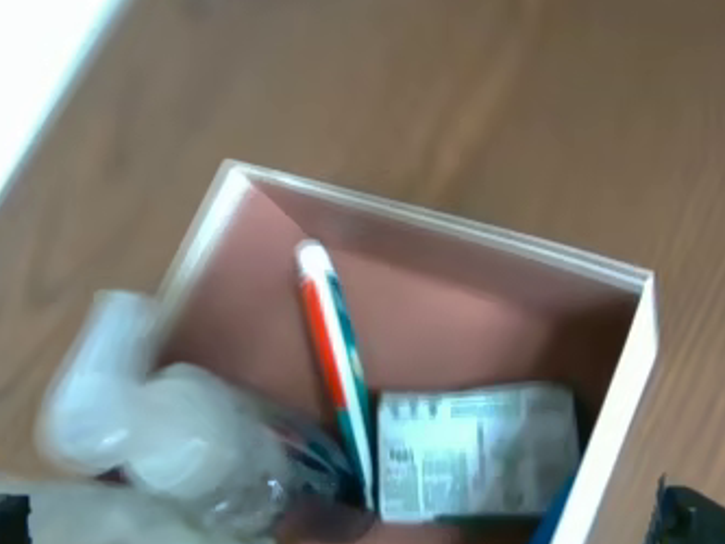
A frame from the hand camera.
Between pixel (710, 223) and pixel (266, 70), the one more in the foreground is pixel (710, 223).
distance from pixel (251, 399) to pixel (162, 516) is roughly 56 mm
The z-distance from the camera to pixel (538, 142) is 379 mm.
The extra depth of pixel (623, 481) over pixel (162, 516) is 52 mm.
